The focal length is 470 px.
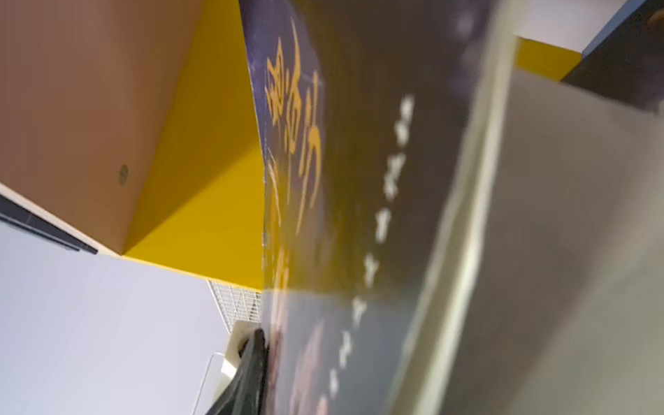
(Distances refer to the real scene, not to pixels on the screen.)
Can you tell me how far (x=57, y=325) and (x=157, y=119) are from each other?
0.60 metres

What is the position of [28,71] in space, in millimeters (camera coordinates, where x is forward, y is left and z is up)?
(170, 104, 43)

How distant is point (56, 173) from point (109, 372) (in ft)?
2.01

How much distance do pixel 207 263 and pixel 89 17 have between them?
0.13m

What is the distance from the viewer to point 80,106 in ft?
0.67

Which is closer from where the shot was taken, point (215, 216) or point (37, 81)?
point (37, 81)

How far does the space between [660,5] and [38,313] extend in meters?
0.84

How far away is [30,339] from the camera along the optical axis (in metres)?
0.73

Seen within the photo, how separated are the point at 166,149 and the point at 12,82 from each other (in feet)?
0.41

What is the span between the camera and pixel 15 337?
0.72m

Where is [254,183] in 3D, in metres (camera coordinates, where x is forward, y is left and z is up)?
(0.289, 0.046, 0.013)

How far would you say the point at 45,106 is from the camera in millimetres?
183

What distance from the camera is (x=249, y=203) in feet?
0.94

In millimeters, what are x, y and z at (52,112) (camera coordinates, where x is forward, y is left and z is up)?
(189, 107, 33)

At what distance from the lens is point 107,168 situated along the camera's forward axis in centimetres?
23.8

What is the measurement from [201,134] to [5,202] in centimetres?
12.3

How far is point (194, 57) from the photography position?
1.016 feet

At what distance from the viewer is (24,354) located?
0.71m

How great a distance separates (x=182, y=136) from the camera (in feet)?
0.96
